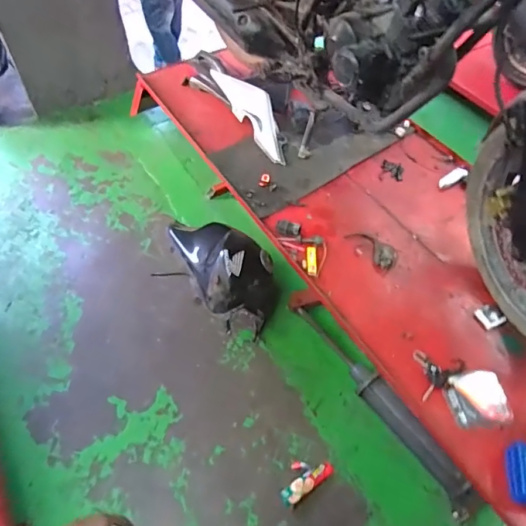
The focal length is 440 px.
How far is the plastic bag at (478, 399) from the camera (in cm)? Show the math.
Opposite edges: (444, 397), (507, 397)
Actual span ~ 14.1 cm
Span in the image = 507 - 444 = 63 px
Depth = focal length * actual span / span in the image = 440 * 14.1 / 63 = 98.5 cm
